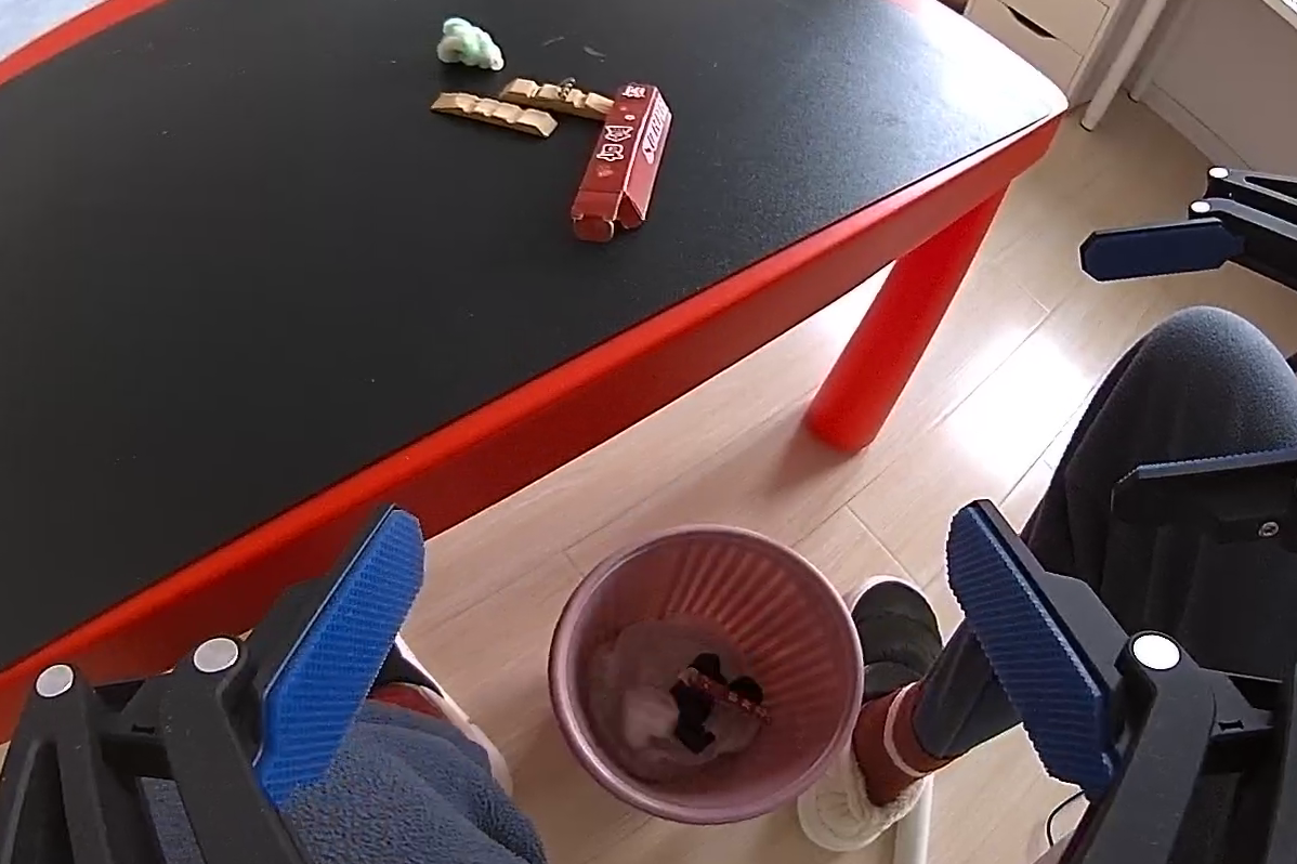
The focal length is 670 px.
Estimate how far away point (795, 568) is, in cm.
44.5
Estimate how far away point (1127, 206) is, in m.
1.209
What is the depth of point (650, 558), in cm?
45.6
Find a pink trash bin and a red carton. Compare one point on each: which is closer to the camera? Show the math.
Pink trash bin: at (776, 609), depth ~ 48.8 cm
Red carton: at (620, 173), depth ~ 24.3 cm
Comparison: 24.3 < 48.8
Closer to the camera: red carton
